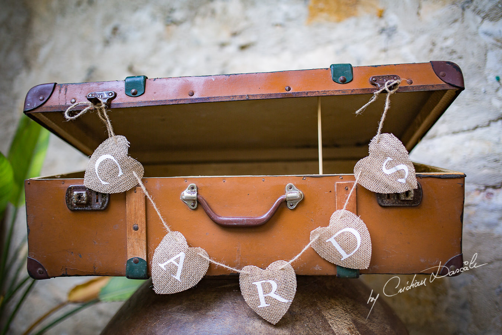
the burlap heart with letter r at pixel x=269, y=289 range from camera ... 42.1 cm
camera range to the surface at x=114, y=213 ... 46.4 cm
the open suitcase lid at pixel x=253, y=112/the surface at x=402, y=25 farther from lens ... The surface at x=402, y=25
the surface at x=170, y=221 depth estimate ... 45.9 cm
the burlap heart with letter r at pixel x=269, y=289 to the open suitcase lid at pixel x=253, y=112 straight line ... 28.8 cm
the surface at x=35, y=155 camera distance ... 68.8 cm
the surface at x=402, y=25 to the surface at x=35, y=155 straight line ... 87.6 cm
